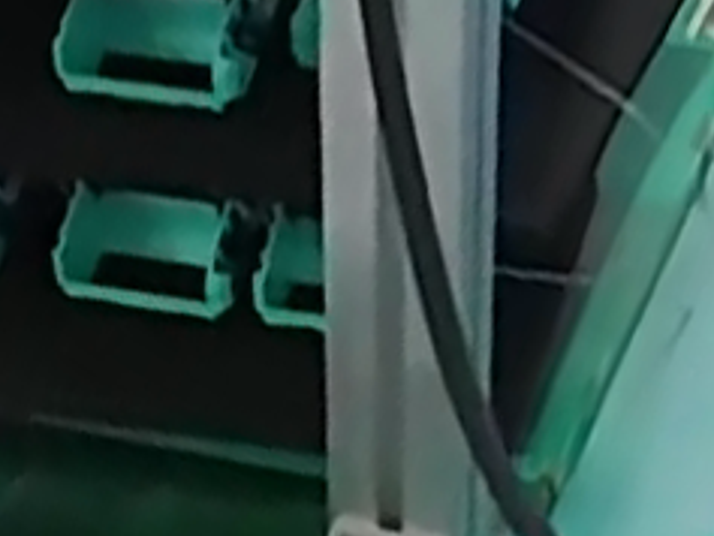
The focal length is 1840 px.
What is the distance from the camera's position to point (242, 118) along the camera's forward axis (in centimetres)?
64.8

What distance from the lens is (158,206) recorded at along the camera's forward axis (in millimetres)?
696

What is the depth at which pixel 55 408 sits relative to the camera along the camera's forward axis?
690 mm

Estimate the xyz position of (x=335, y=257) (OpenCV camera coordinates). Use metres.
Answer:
(-0.006, -0.003, 0.536)

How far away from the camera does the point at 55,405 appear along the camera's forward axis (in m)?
0.689

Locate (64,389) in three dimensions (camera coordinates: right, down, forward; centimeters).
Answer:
(-11.0, 4.6, 68.8)

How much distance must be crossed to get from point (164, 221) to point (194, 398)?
0.238 feet

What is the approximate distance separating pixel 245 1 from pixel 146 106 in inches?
2.03

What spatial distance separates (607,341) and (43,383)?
0.208 m

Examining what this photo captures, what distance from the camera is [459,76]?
51.9cm

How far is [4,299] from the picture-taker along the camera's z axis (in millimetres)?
698

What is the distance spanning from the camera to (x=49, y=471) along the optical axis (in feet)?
2.227

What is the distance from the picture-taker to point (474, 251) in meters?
0.568

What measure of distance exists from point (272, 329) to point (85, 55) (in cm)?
12.2

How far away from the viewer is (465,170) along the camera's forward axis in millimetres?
545

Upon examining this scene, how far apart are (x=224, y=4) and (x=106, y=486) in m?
0.179

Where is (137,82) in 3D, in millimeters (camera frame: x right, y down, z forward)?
(-79, -67, 656)
